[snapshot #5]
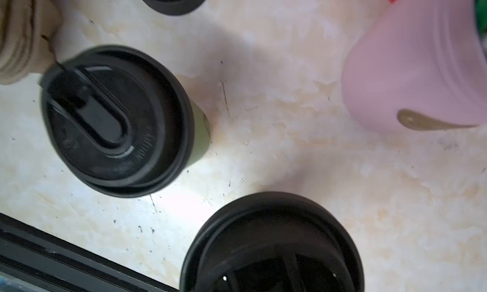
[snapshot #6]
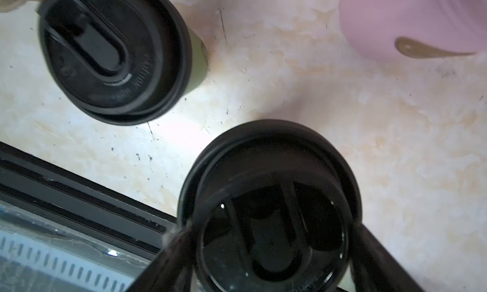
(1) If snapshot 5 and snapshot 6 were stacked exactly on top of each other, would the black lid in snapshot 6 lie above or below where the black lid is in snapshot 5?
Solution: Above.
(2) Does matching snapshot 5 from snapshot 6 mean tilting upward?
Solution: Yes.
